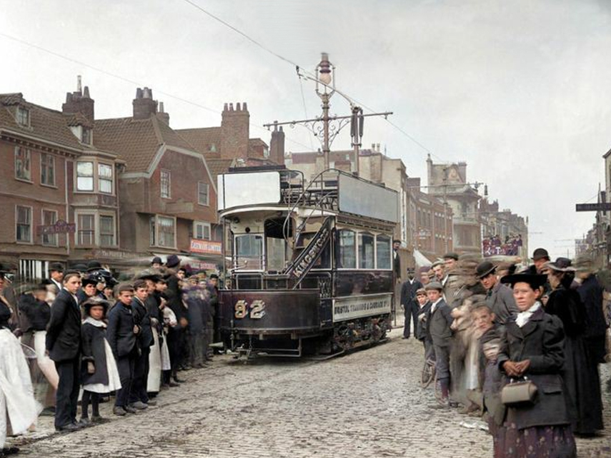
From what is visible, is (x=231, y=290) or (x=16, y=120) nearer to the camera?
(x=231, y=290)

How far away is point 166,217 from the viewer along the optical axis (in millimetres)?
33575

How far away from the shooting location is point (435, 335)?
987 centimetres

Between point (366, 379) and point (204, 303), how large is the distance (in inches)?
166

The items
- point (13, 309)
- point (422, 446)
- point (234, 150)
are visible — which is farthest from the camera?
point (234, 150)

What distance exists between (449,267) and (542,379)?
20.8 ft

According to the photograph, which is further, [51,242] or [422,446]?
[51,242]

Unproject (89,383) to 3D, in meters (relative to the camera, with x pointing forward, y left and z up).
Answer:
(8.88, 2.59, -1.86)

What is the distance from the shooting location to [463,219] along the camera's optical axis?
252 feet

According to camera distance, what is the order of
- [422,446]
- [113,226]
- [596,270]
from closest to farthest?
[422,446] → [596,270] → [113,226]

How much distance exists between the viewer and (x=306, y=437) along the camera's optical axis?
779 cm

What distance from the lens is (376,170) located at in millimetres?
55985

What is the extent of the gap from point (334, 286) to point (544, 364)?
10217mm

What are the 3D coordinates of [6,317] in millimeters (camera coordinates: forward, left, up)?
(7254, 2930, -866)

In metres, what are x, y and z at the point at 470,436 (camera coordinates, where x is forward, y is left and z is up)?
(7.87, -1.76, -2.21)

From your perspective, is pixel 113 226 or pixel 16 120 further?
pixel 113 226

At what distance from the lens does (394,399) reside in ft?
33.8

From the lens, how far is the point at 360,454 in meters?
7.05

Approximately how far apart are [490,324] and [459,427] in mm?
1396

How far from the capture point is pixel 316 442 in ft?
24.8

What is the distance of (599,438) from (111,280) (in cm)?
769

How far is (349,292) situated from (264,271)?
6.62 ft

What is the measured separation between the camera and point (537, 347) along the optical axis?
555cm
